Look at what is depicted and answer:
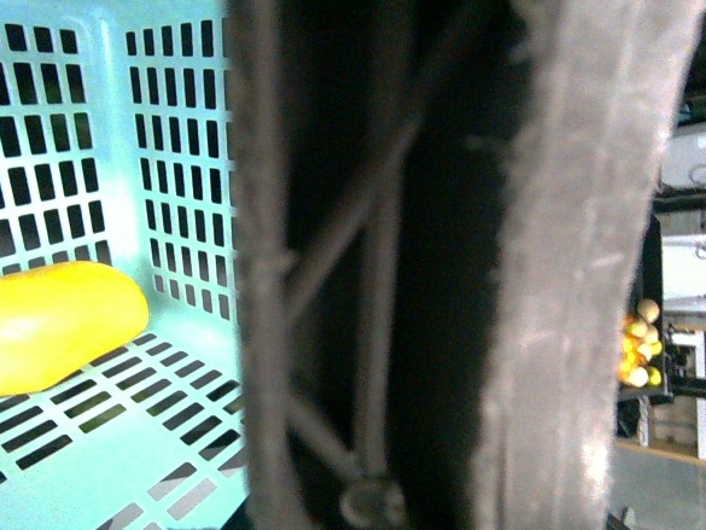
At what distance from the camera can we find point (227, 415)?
0.867 ft

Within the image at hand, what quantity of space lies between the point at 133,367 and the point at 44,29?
19.5 cm

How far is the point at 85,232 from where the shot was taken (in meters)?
0.304

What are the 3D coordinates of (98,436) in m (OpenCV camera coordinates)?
(-0.133, 0.089, 0.249)

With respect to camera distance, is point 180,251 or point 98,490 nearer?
point 98,490

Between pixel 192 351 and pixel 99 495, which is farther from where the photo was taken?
pixel 192 351

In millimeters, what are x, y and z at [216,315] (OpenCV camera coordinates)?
(-89, 33, 315)

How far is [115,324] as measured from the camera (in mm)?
271

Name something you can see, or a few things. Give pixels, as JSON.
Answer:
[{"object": "yellow mango", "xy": [46, 327]}, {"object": "handle", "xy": [544, 267]}]

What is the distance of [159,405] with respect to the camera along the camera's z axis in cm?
27.0

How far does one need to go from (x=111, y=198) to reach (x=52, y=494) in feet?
0.566

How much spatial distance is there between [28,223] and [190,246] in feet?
0.296

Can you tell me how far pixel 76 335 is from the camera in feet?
0.830

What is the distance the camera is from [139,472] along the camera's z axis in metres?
0.232

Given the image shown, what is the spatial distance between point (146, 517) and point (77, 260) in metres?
0.169

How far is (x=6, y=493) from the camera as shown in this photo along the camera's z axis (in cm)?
21.8

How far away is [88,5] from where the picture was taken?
0.841ft
